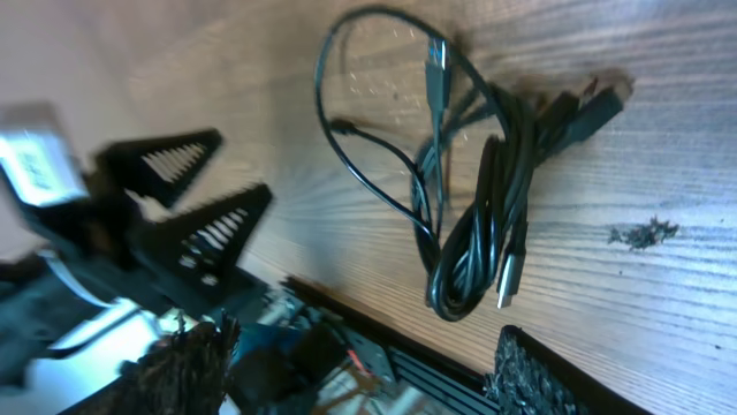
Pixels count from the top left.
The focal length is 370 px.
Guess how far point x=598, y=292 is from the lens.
218 millimeters
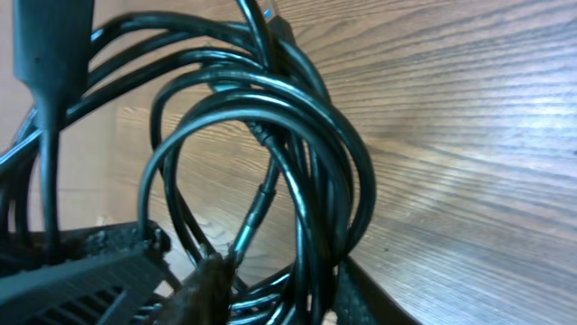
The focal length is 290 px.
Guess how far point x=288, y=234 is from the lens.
355 millimeters
